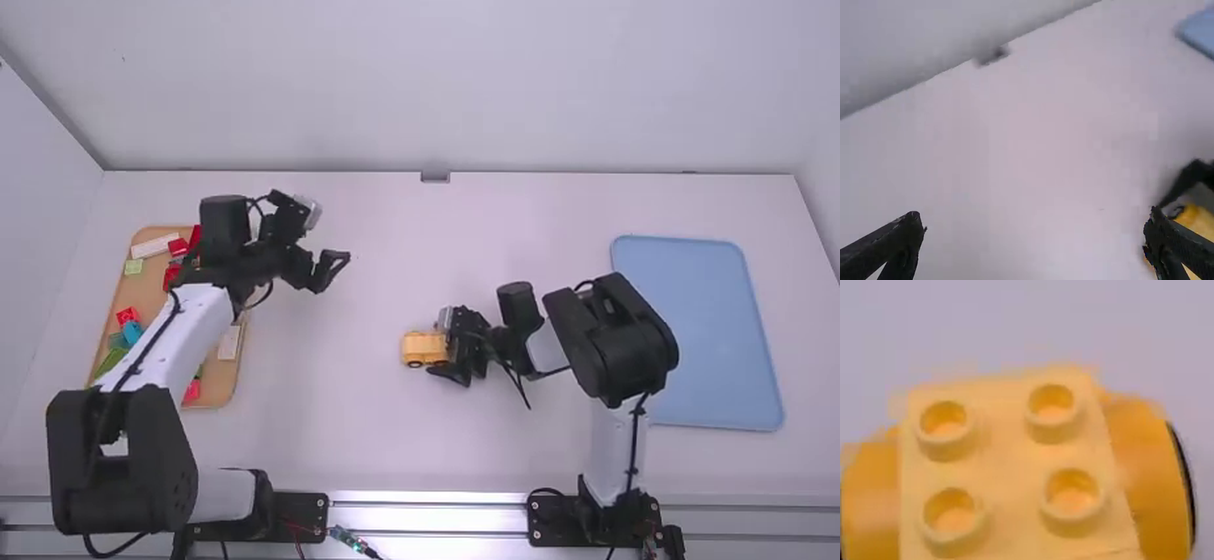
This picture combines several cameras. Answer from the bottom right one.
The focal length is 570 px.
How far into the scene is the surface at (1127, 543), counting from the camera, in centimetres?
7.3 centimetres.
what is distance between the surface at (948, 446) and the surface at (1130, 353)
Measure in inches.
3.2 inches.
